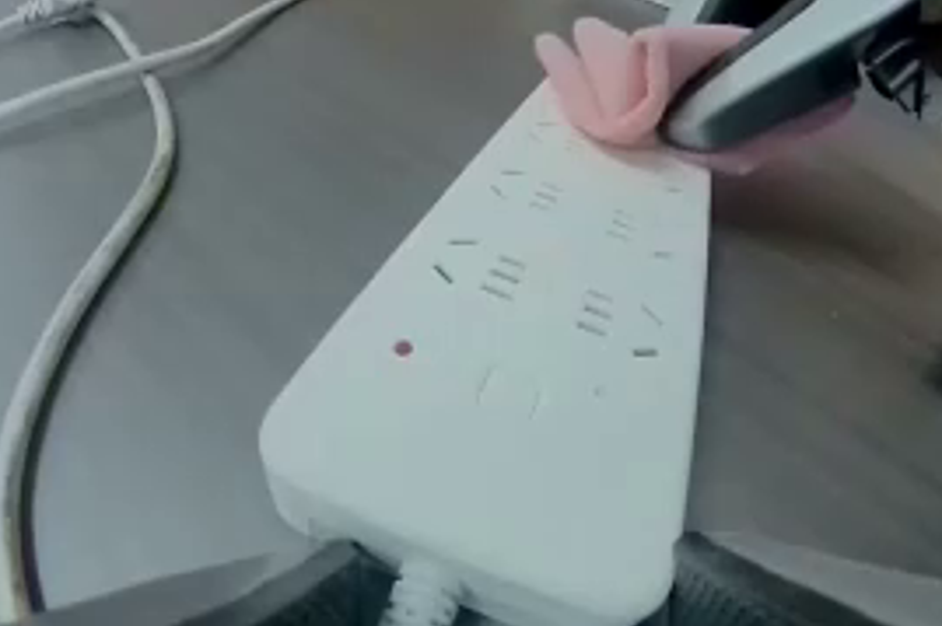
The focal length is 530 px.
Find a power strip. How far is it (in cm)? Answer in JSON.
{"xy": [495, 414], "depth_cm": 10.9}
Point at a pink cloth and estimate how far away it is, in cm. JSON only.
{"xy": [621, 85], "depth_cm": 19.2}
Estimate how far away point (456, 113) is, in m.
0.259
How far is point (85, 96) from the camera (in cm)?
21.0
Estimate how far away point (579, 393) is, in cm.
11.6
